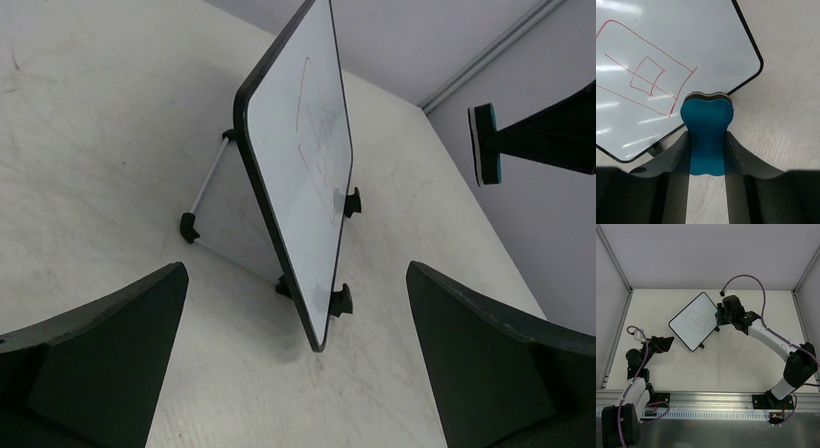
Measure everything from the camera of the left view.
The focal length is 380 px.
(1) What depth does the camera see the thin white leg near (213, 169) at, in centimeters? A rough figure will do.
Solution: 36 centimeters
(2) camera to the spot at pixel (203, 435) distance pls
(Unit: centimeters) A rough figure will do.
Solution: 23 centimeters
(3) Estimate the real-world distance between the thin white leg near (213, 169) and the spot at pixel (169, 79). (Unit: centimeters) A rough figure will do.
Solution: 12 centimeters
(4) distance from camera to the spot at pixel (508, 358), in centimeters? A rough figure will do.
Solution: 8 centimeters
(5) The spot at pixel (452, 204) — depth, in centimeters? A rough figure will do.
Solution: 73 centimeters
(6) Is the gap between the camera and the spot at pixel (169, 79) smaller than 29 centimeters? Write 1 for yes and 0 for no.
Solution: 0
